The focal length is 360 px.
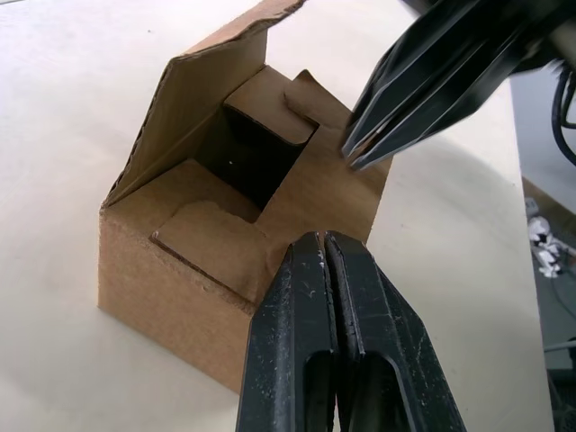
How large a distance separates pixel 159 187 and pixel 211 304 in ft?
0.117

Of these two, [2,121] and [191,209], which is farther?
[2,121]

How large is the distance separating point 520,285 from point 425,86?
0.186 meters

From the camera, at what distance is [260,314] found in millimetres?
65

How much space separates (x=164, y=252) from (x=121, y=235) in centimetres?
1.2

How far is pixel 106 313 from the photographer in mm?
118

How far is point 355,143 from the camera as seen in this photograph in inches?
3.99

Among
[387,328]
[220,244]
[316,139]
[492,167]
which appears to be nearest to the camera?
[387,328]

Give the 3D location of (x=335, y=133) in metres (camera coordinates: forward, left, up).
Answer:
(0.137, -0.018, 0.031)

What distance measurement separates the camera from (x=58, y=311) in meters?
0.113

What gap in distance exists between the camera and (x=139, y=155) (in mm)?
86

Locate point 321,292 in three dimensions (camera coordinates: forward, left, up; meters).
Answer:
(0.065, -0.006, -0.014)

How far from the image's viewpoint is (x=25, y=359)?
10.3 centimetres

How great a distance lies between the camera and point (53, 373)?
0.342 feet

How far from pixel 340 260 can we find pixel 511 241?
232 millimetres

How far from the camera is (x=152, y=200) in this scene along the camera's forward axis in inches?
3.74

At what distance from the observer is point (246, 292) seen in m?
0.088

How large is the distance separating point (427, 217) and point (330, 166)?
0.129 metres

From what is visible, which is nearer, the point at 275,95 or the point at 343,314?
the point at 343,314

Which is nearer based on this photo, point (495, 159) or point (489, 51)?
point (489, 51)

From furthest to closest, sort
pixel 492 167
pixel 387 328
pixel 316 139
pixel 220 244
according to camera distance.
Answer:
1. pixel 492 167
2. pixel 316 139
3. pixel 220 244
4. pixel 387 328

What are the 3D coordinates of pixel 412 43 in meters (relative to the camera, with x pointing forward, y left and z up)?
(0.102, -0.035, 0.049)

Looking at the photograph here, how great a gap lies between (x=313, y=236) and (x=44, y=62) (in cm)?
17.5
